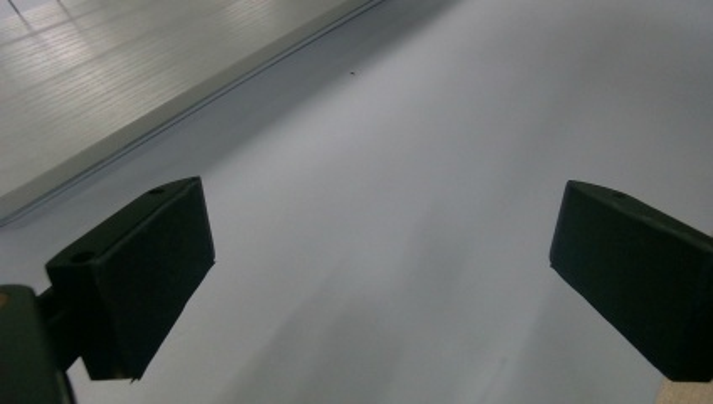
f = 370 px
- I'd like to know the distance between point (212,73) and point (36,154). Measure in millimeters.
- 91 mm
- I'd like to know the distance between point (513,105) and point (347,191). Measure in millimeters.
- 116 mm
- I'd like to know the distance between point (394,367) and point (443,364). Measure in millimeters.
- 17 mm
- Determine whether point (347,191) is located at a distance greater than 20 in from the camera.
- no
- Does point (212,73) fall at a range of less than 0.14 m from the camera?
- no
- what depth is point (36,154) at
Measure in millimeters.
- 166 mm
